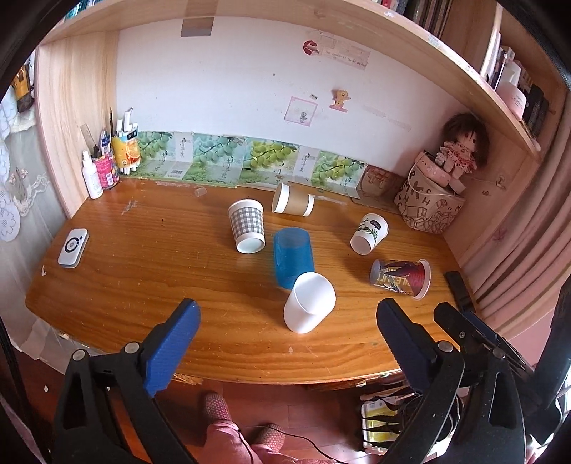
Starting a slow downward pan at the top of the picture, which would a viewer see before the other: the doll or the plain white cup seen at x=309, y=308? Answer: The doll.
Suppose you stand behind the camera facing the same way. Which shoulder, right or left, is the doll closer to? Answer: Right.
In a mirror-image copy of this picture, where would the doll be relative to the grey-checked cup seen at x=247, y=225: right or left? Answer: Left.
If the grey-checked cup seen at x=247, y=225 and the red printed cup seen at x=400, y=277 swapped places, which one would move leftward in the picture, the grey-checked cup seen at x=247, y=225 or the red printed cup seen at x=400, y=277? Answer: The red printed cup.
